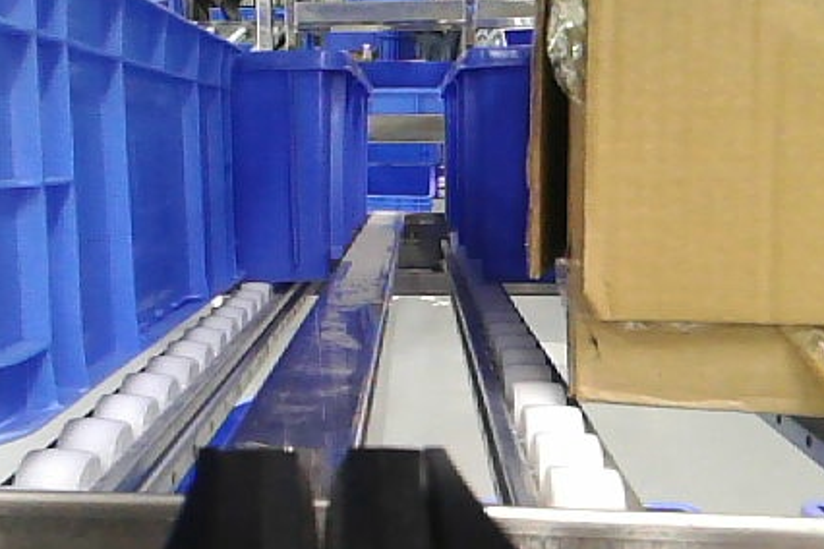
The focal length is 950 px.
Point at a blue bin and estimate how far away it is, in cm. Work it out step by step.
Location: (296, 101)
Edges: (299, 53), (299, 279)
Span in the image = 279 - 53 = 226 px
True span ~ 16.5 cm
Depth = focal length * true span / span in the image = 950 * 16.5 / 226 = 69.4 cm
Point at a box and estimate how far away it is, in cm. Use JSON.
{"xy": [732, 192], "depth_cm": 35.2}
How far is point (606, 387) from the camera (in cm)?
38.2
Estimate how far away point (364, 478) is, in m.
0.106
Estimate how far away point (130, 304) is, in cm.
40.6
